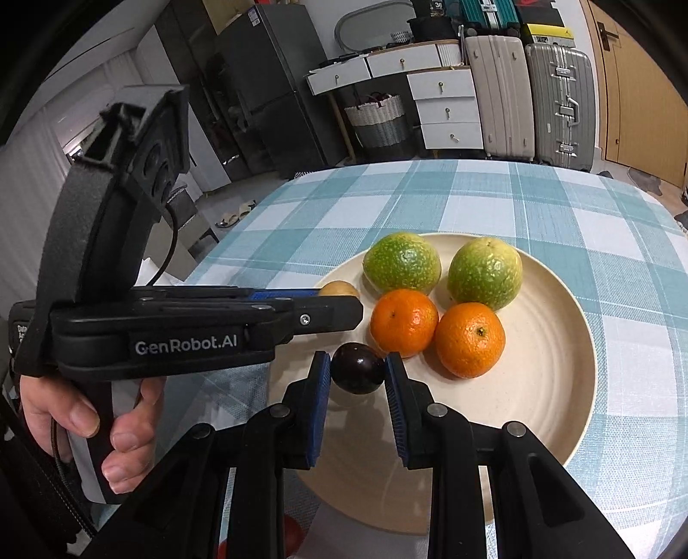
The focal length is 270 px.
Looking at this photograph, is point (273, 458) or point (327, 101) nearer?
point (273, 458)

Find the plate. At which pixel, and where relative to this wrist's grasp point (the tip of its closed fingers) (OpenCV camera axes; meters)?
[559, 387], offset (0.114, 0.015, -0.019)

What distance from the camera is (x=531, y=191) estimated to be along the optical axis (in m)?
0.25

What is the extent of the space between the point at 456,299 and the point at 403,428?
10.3 cm

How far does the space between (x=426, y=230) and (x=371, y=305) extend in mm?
106

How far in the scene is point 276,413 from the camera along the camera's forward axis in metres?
0.07

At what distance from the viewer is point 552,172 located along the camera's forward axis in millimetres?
261

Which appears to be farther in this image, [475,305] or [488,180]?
[488,180]

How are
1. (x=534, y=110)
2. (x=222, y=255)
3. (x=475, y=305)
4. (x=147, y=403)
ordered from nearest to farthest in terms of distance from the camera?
1. (x=147, y=403)
2. (x=475, y=305)
3. (x=222, y=255)
4. (x=534, y=110)

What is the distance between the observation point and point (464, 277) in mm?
144

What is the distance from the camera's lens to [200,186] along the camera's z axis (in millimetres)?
3064

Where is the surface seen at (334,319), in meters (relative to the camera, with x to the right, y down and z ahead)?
(-0.012, 0.012, 0.147)

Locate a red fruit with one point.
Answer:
(293, 533)

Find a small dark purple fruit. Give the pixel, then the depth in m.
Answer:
(358,374), 0.110 m

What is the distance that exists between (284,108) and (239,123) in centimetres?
83.2

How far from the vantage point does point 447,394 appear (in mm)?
138

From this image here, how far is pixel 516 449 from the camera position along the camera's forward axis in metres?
0.05

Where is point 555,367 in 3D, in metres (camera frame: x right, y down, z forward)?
(0.117, 0.042, 0.119)

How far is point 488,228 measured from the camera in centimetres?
22.5

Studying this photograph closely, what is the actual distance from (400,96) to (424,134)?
1.167 ft
